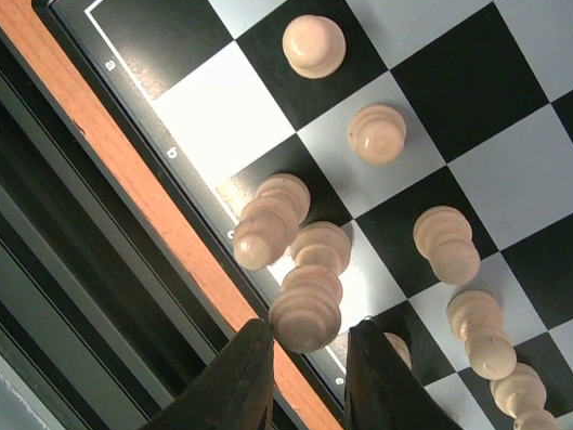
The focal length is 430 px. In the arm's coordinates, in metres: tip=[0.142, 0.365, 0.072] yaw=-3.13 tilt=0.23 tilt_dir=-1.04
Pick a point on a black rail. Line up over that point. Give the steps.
Black rail: pixel (28, 290)
Spot straight below the gripper: (313, 343)
Offset right in the picture ≈ -0.128 m
Offset up in the picture ≈ -0.027 m, ignoring height (the point only appears above the landing spot because of the viewpoint)
Picture right, in the arm's axes = (cos(yaw), sin(yaw)) = (cos(-3.13), sin(-3.13)) = (-1.000, -0.012)
Picture up, in the arm's axes = (-sin(yaw), cos(yaw)) = (0.012, -1.000)
Move = offset right × picture right + offset up × picture up = -0.128 × (-1.000, -0.012) + (-0.027) × (0.012, -1.000) = (0.128, 0.029) m
Target = tip + move = (0.142, 0.365) + (0.128, 0.029) = (0.270, 0.394) m
Distance to move = √(0.128² + 0.029²) = 0.131 m
Lined up before the move (within 0.02 m)? 0.131 ≥ 0.02, so no
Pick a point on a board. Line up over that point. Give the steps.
Board: pixel (505, 64)
Spot straight below the gripper: (313, 343)
Offset right in the picture ≈ 0.047 m
Offset up in the picture ≈ 0.061 m
Picture right, in the arm's axes = (cos(yaw), sin(yaw)) = (cos(-3.13), sin(-3.13)) = (-1.000, -0.012)
Picture up, in the arm's axes = (-sin(yaw), cos(yaw)) = (0.012, -1.000)
Move = offset right × picture right + offset up × picture up = 0.047 × (-1.000, -0.012) + 0.061 × (0.012, -1.000) = (-0.046, -0.062) m
Target = tip + move = (0.142, 0.365) + (-0.046, -0.062) = (0.096, 0.303) m
Distance to move = √((-0.046)² + (-0.062)²) = 0.077 m
Lined up before the move (within 0.02 m)? 0.077 ≥ 0.02, so no
